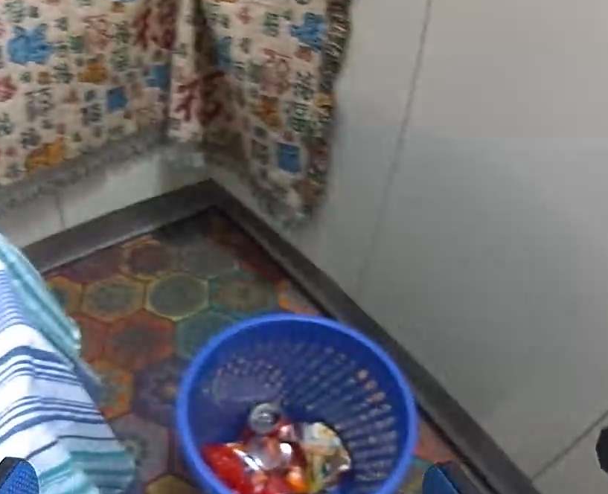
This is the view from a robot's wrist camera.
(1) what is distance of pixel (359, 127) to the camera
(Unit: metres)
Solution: 0.639 metres, roughly.
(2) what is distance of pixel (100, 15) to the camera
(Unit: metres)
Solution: 0.618 metres, roughly.
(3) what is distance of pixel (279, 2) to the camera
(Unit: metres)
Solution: 0.579 metres, roughly.
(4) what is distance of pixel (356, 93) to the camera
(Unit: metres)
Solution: 0.616 metres, roughly.
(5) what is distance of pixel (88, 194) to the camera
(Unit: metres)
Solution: 0.815 metres, roughly.
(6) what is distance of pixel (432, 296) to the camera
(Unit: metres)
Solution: 0.638 metres, roughly.
